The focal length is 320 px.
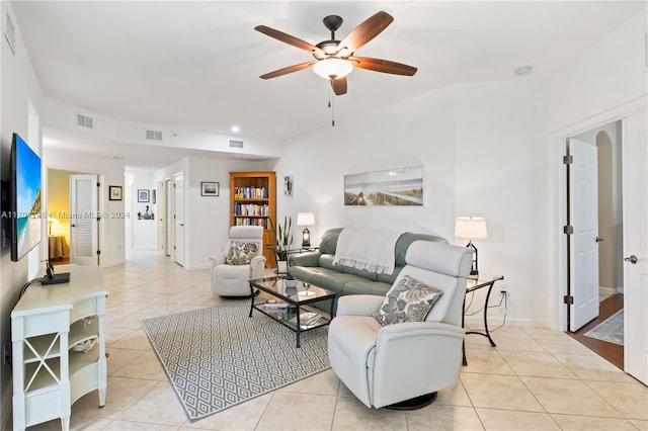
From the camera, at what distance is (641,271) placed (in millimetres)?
2354

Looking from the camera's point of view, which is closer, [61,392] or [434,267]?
[61,392]

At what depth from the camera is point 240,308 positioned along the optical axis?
4.05m

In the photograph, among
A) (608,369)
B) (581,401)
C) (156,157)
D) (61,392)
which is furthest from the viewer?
(156,157)

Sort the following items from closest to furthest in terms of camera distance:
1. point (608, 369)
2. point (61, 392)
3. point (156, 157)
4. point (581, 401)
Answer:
point (61, 392), point (581, 401), point (608, 369), point (156, 157)

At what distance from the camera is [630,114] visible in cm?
241

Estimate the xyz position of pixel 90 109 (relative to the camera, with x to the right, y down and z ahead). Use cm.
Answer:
(-315, -143, 432)

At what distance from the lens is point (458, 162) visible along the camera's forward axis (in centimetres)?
358

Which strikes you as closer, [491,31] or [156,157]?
[491,31]

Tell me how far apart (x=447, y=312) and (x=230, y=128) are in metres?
4.59

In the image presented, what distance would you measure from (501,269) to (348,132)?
280cm

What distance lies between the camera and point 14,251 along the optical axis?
1.89 m

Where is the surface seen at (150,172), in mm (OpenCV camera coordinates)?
(-5211, -1291, 9617)

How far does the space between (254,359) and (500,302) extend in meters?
2.60

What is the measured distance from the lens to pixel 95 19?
7.50 feet

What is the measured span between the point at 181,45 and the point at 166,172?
6.21m

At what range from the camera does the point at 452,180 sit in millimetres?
3615

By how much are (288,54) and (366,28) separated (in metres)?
1.16

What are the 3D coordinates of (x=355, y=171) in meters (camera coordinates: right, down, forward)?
(0.47, -0.65, 4.75)

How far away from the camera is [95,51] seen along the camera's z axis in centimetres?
273

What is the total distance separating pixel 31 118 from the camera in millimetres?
3332

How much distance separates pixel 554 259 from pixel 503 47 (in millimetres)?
2116

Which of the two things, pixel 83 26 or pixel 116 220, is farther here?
pixel 116 220
